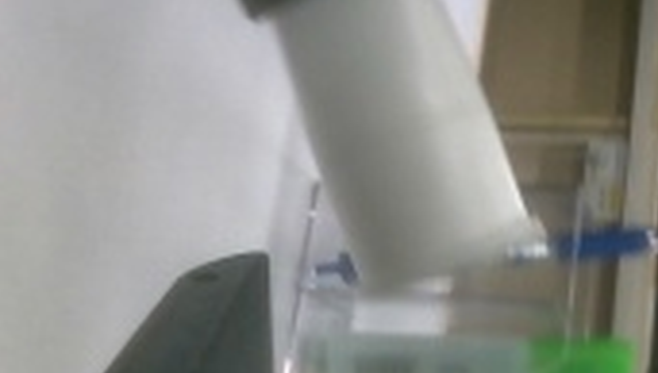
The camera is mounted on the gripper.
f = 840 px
[request] Can you tell me which is farther away, the spot at pixel (455, 98) or the spot at pixel (109, 198)?
[reply] The spot at pixel (109, 198).
[request] Depth estimate for the spot at pixel (113, 328), please.
[reply] ~0.212 meters.
[request] Out of the spot at pixel (644, 78) and the spot at pixel (21, 74), which one is the farther away?
[reply] The spot at pixel (644, 78).
[request] the depth at the spot at pixel (75, 305)?
[reply] ~0.200 meters.
[request] What's the camera depth reading for the spot at pixel (236, 67)?
[reply] ~0.266 meters.
